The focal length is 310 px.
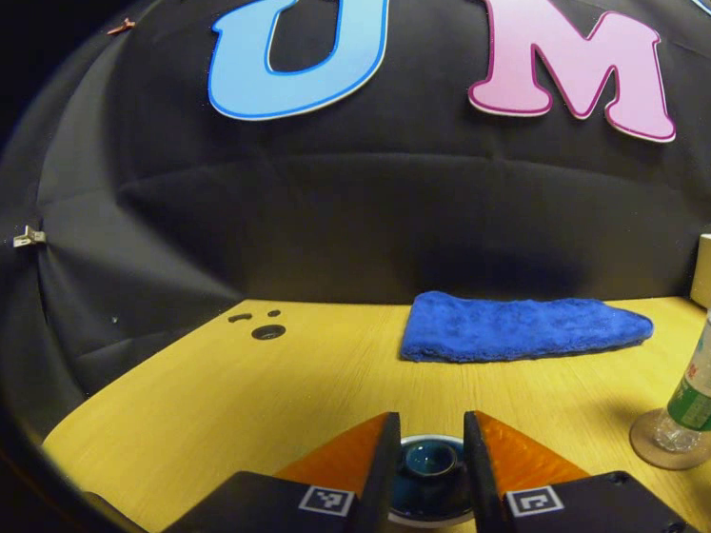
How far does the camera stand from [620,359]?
0.804 ft

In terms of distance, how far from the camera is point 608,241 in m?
0.348

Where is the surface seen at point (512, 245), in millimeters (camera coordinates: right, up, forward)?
(229, 37, 398)

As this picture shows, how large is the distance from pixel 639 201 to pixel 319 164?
499mm

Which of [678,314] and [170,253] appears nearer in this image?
[678,314]

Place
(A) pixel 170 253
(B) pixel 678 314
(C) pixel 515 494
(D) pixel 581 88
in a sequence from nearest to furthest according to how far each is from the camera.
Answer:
(C) pixel 515 494, (D) pixel 581 88, (B) pixel 678 314, (A) pixel 170 253

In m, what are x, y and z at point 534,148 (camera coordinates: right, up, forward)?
(0.231, 0.188, 0.325)

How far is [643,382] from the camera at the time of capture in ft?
0.618

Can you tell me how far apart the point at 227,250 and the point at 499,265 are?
0.476 meters

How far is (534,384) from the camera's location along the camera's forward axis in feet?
0.823

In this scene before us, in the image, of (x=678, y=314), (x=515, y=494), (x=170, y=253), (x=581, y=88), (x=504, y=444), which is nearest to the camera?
(x=515, y=494)

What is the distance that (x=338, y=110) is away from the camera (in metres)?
0.371

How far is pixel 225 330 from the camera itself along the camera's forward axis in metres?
0.486

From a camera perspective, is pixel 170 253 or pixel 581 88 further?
pixel 170 253

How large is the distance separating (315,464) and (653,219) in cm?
56.4

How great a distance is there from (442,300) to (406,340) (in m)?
0.130

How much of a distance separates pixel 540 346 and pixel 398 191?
0.984 ft

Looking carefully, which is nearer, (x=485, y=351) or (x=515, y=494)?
(x=515, y=494)

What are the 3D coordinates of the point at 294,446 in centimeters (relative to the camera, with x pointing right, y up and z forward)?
(-6.2, -17.1, 21.2)

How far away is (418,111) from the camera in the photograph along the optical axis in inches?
13.74

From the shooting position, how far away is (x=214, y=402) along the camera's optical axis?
27.6 centimetres

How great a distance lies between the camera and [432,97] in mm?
336

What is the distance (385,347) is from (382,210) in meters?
0.219
